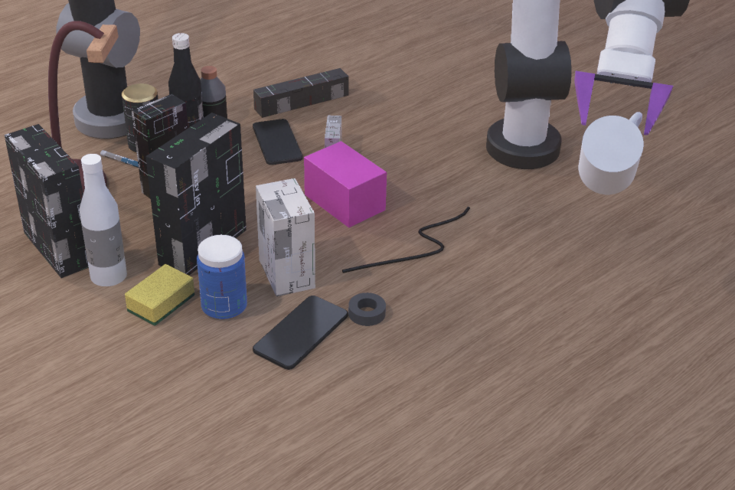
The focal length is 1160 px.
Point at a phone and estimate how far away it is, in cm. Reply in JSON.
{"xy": [277, 142], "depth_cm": 224.8}
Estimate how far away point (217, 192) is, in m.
1.917
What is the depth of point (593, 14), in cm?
272.1
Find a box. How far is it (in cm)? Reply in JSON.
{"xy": [285, 236], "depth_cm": 182.8}
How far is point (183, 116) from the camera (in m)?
2.048
